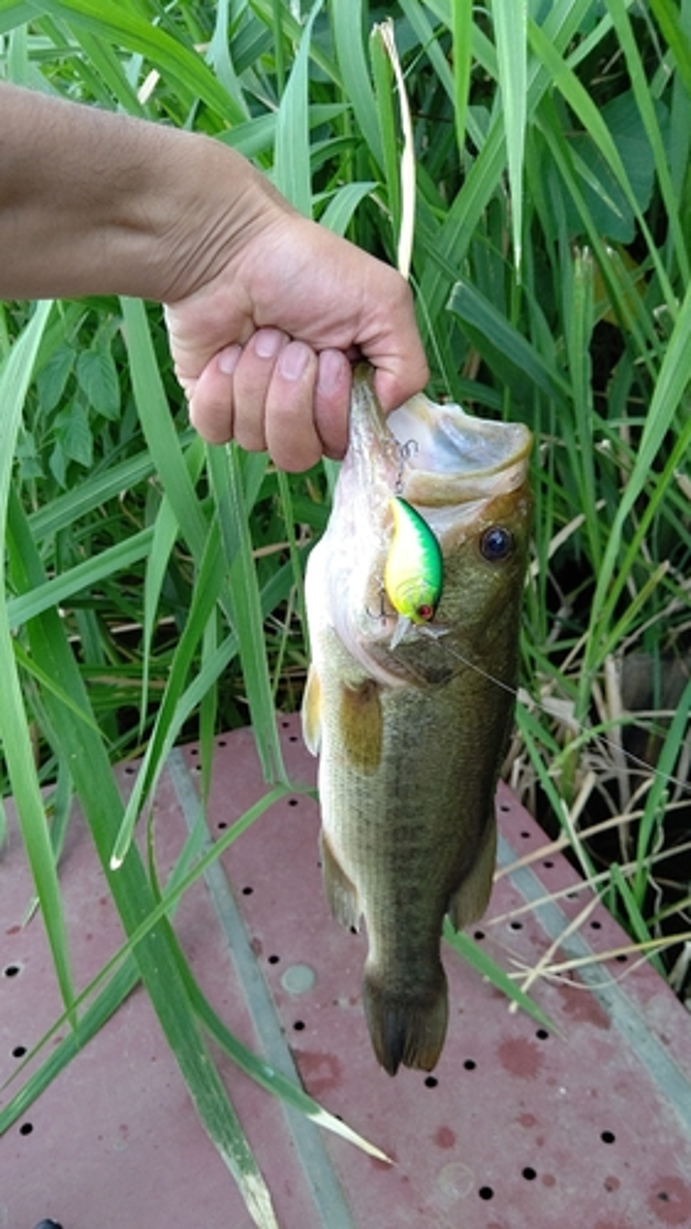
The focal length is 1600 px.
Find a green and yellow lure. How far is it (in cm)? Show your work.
Pixel: (411, 566)
Edges: (404, 500), (416, 623)
Size in pixels = sqrt((416 - 404)**2 + (623 - 500)**2) = 124 px
Real size ~ 6.2 cm
Distance = focal length * real size / size in pixels = 1600 * 6.2 / 124 = 80.0 cm
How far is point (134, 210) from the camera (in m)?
0.822
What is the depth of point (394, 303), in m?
0.833
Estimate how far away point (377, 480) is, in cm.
85.3
